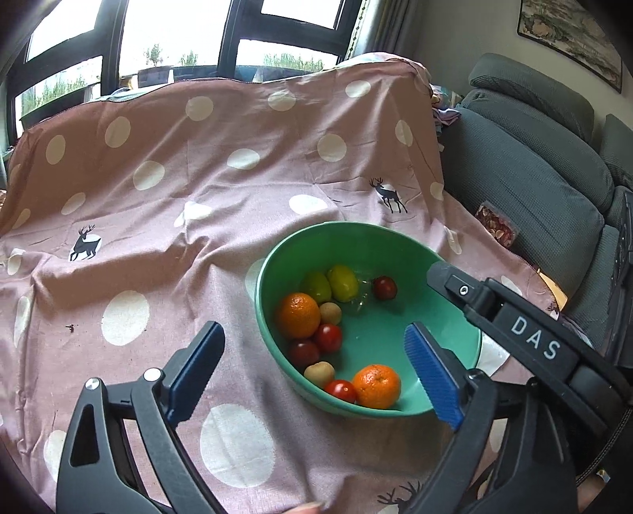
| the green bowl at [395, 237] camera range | 10.4 inches |
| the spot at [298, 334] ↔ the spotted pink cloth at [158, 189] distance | 14.2 inches |
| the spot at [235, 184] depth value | 16.3 inches |
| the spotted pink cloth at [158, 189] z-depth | 14.0 inches |
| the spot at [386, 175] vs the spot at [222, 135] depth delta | 3.0 inches |
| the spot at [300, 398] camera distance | 7.3 inches |
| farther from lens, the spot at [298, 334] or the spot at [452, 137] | the spot at [452, 137] |
